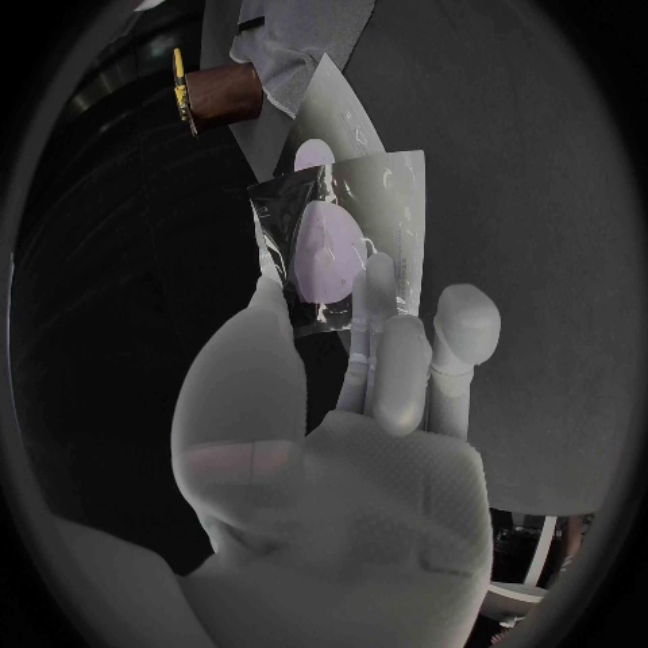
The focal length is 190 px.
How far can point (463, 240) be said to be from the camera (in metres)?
0.102

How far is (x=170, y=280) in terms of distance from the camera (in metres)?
0.474

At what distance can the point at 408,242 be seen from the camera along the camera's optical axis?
0.437ft

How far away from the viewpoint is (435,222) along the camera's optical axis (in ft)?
0.370

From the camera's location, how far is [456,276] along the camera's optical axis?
11.6cm

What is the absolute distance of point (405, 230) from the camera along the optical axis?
131 mm

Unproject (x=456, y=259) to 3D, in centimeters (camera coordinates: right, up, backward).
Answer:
(9.6, 3.9, -11.1)

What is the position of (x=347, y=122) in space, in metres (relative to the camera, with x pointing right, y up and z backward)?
(0.019, 0.145, -0.123)

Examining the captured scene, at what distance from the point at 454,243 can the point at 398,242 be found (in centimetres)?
4.5

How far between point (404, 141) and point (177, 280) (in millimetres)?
675

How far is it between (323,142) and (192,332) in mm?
556

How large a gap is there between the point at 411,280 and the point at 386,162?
0.264 feet

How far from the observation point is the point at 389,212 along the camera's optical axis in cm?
13.3

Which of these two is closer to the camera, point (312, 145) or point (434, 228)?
point (434, 228)

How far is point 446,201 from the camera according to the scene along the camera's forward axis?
0.100m

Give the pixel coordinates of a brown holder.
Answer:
(223, 93)
